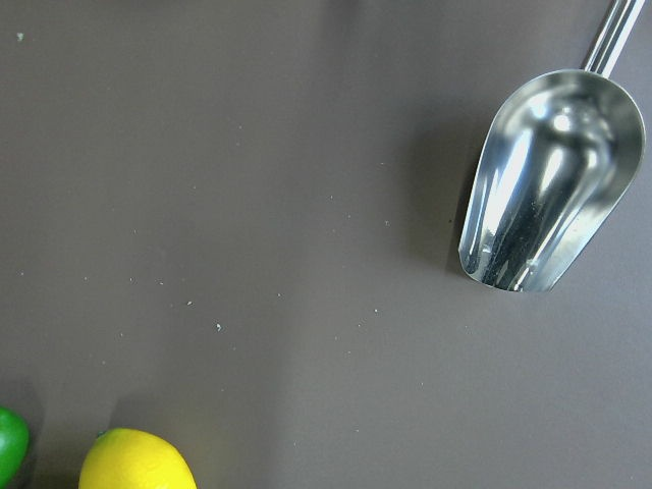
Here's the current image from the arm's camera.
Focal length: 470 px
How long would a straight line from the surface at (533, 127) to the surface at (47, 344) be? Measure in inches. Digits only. 14.6
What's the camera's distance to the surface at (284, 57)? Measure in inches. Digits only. 13.3
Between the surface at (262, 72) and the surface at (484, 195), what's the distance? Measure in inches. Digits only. 7.0
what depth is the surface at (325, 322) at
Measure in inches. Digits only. 13.3
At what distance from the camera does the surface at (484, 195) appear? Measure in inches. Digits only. 12.3
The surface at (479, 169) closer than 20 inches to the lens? Yes
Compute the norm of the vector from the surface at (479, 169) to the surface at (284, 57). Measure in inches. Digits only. 6.2
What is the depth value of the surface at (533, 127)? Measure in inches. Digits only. 12.3
